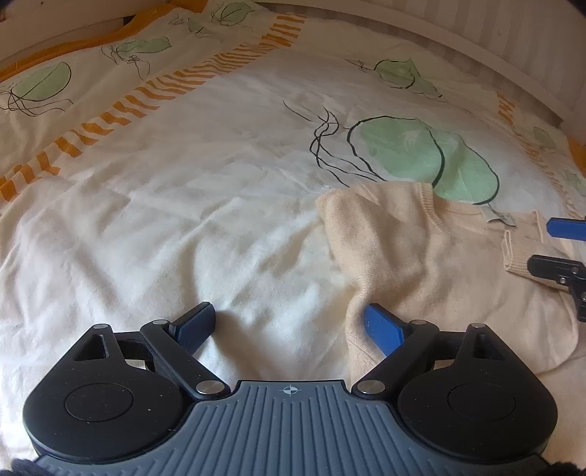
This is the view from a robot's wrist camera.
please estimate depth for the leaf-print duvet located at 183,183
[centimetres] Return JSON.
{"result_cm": 20.7}
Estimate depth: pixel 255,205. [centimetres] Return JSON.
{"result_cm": 19.7}
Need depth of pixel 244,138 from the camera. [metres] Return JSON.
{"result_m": 0.271}
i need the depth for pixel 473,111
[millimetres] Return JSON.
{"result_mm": 560}
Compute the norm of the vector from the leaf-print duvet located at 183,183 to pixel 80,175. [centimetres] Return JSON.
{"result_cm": 11.5}
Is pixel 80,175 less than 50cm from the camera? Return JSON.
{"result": true}
